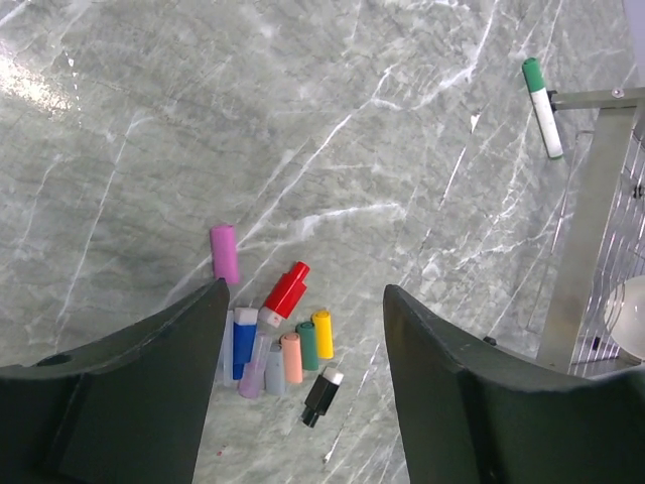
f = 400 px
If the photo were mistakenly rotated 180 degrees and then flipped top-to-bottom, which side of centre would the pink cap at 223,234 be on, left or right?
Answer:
Right
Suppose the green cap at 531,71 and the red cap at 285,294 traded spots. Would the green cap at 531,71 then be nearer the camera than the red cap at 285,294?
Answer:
Yes
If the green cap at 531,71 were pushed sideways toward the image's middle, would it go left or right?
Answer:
Left
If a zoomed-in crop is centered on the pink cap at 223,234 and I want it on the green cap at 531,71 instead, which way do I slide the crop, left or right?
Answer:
Right
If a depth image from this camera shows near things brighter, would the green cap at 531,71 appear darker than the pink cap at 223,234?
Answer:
Yes
